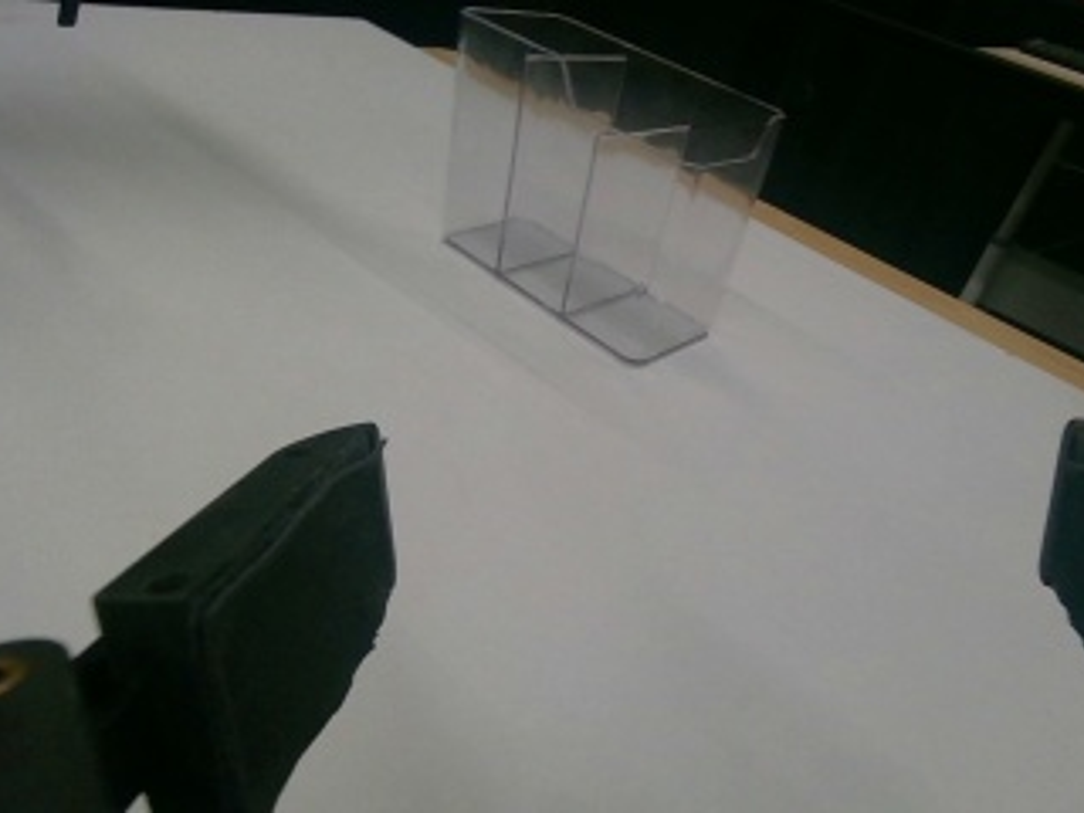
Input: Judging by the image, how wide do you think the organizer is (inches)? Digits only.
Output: 5.2
